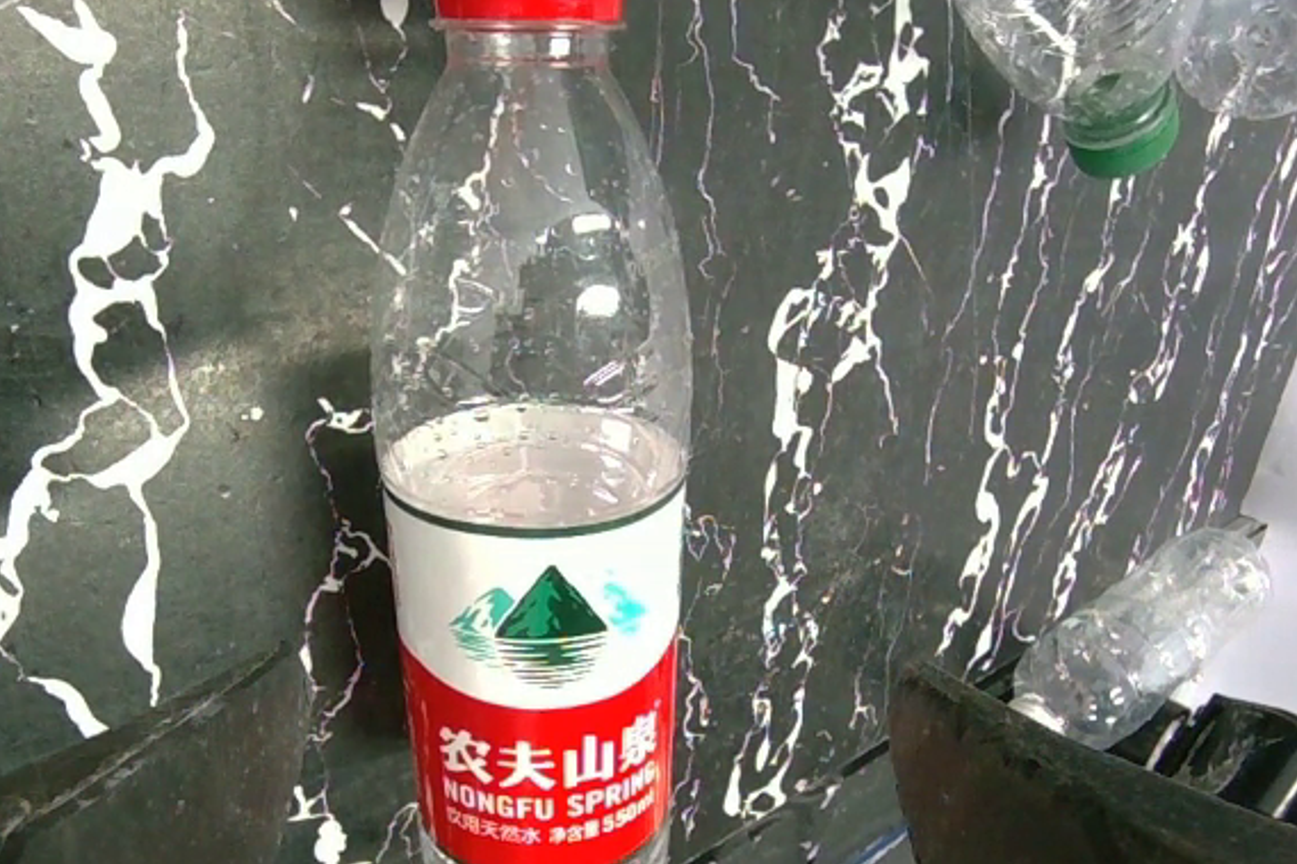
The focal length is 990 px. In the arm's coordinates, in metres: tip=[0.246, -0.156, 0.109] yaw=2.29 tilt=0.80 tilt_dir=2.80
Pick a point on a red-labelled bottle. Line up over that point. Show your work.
Red-labelled bottle: at (532, 306)
Going straight down, the gripper lands at: (401, 538)
Error right in the image ≈ 0.021 m
Error up in the image ≈ 0.043 m
Image right, in the arm's axes = (cos(yaw), sin(yaw)) = (cos(2.29), sin(2.29)) = (-0.659, 0.752)
Image up, in the arm's axes = (-sin(yaw), cos(yaw)) = (-0.752, -0.659)
Move = error right · image right + error up · image up = 0.021 · (-0.659, 0.752) + 0.043 · (-0.752, -0.659) = (-0.046, -0.013) m
Target = tip + move = (0.246, -0.156) + (-0.046, -0.013) = (0.200, -0.169) m
Distance to move = √((-0.046)² + (-0.013)²) = 0.048 m
Lined up to begin with (within 0.02 m)? 0.048 ≥ 0.02, so no
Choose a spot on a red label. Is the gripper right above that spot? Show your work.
Red label: at (545, 780)
Going straight down, the gripper lands at: (401, 538)
Error right in the image ≈ 0.014 m
Error up in the image ≈ -0.054 m
Image right, in the arm's axes = (cos(yaw), sin(yaw)) = (cos(2.29), sin(2.29)) = (-0.659, 0.752)
Image up, in the arm's axes = (-sin(yaw), cos(yaw)) = (-0.752, -0.659)
Move = error right · image right + error up · image up = 0.014 · (-0.659, 0.752) + (-0.054) · (-0.752, -0.659) = (0.031, 0.046) m
Target = tip + move = (0.246, -0.156) + (0.031, 0.046) = (0.277, -0.110) m
Distance to move = √(0.031² + 0.046²) = 0.055 m
Lined up (within 0.02 m)? 0.055 ≥ 0.02, so no
